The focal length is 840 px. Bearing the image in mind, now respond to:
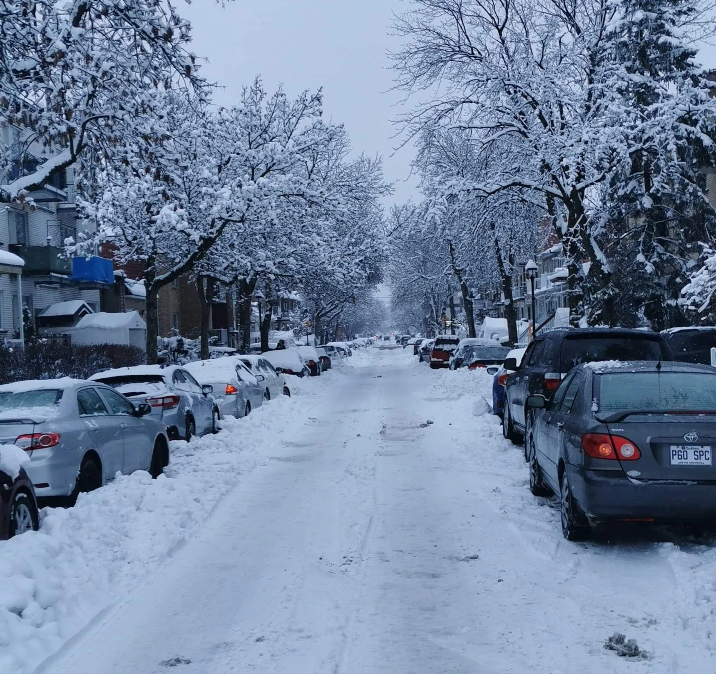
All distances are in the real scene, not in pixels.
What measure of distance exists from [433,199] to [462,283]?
28609 millimetres

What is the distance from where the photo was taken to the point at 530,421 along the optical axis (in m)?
11.3

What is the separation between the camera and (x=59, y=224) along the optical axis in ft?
133

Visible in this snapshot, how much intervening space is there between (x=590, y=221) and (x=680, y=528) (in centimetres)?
1591

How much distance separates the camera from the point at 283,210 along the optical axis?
2802 cm

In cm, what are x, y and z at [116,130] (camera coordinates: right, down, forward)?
(-344, -294, 1194)

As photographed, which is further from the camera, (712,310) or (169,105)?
(712,310)

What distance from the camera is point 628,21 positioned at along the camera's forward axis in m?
22.2

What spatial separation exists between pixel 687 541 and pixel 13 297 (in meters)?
32.7

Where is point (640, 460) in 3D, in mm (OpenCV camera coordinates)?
(2317, 1011, 6867)

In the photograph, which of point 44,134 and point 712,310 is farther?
point 712,310

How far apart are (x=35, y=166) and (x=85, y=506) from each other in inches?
1135

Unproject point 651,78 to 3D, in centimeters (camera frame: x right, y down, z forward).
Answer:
(802, -704, 2284)

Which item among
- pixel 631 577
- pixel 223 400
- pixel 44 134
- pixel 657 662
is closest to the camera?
pixel 657 662

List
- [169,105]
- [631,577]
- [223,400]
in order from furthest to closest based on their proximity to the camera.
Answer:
[223,400], [169,105], [631,577]

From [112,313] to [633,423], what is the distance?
39974 millimetres

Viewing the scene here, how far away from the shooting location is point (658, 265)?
24.2 metres

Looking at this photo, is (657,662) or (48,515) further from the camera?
(48,515)

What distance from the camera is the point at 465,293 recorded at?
52469mm

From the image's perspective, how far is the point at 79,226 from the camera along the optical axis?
4284cm

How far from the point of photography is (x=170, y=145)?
14039 mm

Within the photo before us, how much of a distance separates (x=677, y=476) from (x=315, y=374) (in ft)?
111

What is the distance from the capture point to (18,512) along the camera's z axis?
7.24 m
